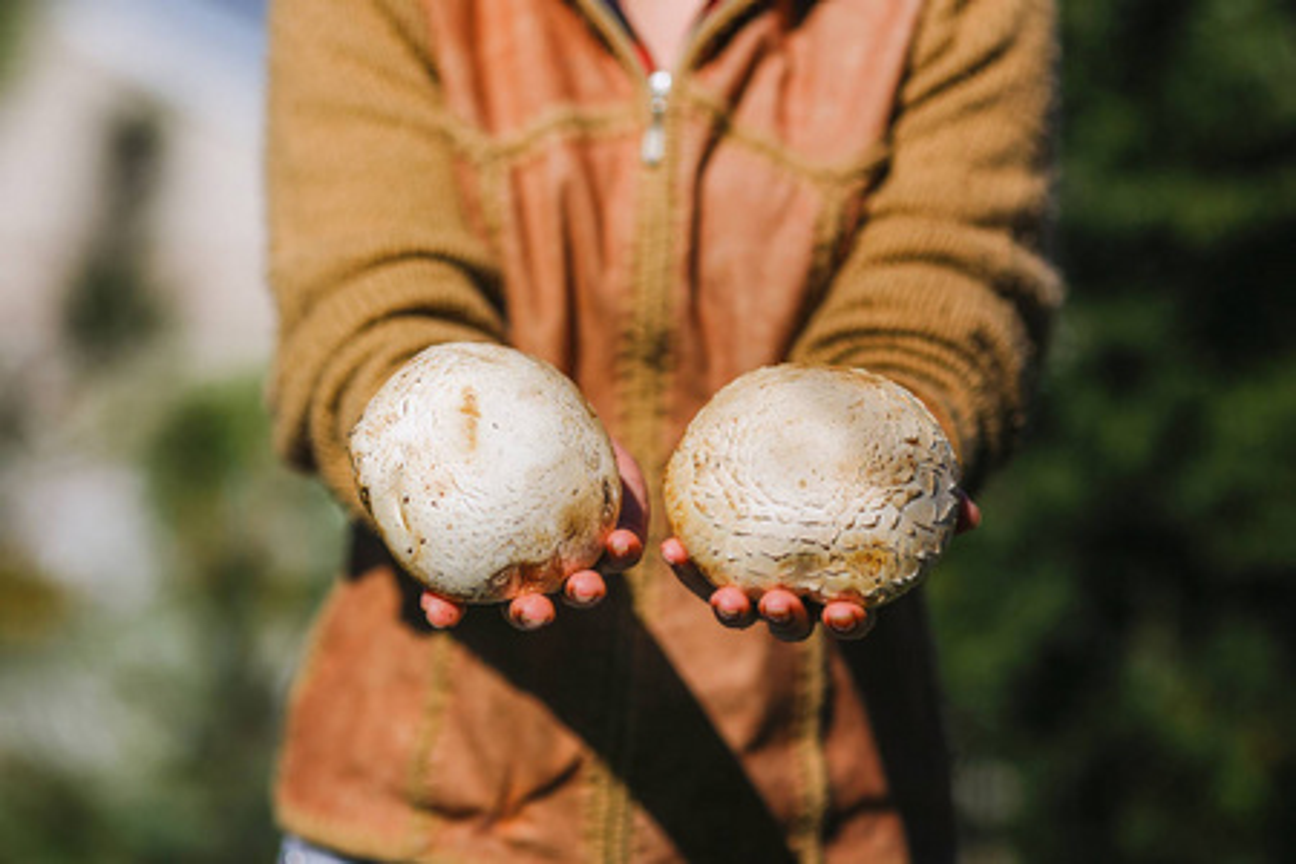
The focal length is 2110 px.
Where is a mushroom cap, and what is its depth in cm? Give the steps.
Position in the image: (813, 485)
Edge pixels: (666, 476), (954, 493)
Size in the image = √((954 - 666)² + (493 - 476)²) = 289 px
Real size ≈ 12.0 cm
Depth = focal length · real size / size in the image = 2110 · 12.0 / 289 = 87.6 cm
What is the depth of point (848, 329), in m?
0.986
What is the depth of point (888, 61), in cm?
98.7
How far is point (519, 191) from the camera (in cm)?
97.7
